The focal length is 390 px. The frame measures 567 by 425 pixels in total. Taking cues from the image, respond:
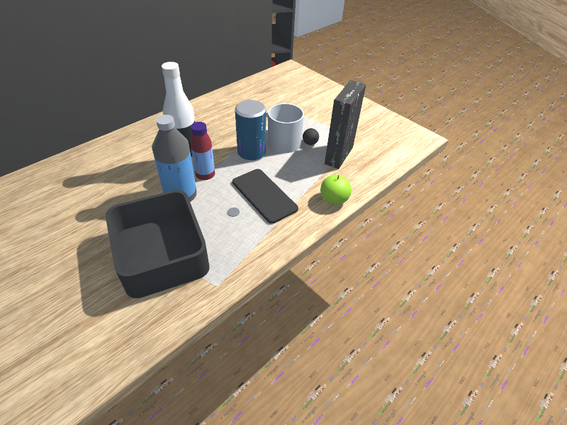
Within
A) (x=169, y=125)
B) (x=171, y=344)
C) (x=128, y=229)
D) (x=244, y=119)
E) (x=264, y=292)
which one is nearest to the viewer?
(x=171, y=344)

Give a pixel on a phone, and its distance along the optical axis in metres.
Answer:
(265, 195), 0.806 metres

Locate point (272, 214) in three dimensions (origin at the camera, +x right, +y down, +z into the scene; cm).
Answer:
(-2.2, 0.4, 77.1)

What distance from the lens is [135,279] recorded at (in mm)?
604

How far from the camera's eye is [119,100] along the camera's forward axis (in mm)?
1033

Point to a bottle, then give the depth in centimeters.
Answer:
[173, 158], 70.4 centimeters

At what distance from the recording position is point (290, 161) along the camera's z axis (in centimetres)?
90.0

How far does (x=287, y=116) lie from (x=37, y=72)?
56.3 centimetres

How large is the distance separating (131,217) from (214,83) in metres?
0.65

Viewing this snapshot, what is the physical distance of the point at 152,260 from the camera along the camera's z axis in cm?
69.1

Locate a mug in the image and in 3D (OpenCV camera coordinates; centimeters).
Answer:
(285, 132), at (0.4, -18.1, 87.6)

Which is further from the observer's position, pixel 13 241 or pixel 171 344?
pixel 13 241

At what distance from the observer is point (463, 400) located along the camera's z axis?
1.18 meters

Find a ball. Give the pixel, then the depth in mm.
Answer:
(310,137), 915 mm

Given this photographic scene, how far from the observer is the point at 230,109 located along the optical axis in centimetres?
103.8

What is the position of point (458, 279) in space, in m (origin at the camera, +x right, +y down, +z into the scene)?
(0.665, 0.254, 1.478)

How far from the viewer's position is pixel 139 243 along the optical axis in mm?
715

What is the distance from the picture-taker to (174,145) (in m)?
0.70

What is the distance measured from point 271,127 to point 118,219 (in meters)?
0.39

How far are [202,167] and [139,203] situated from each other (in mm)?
162

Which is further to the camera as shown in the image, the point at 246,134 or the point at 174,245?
the point at 246,134
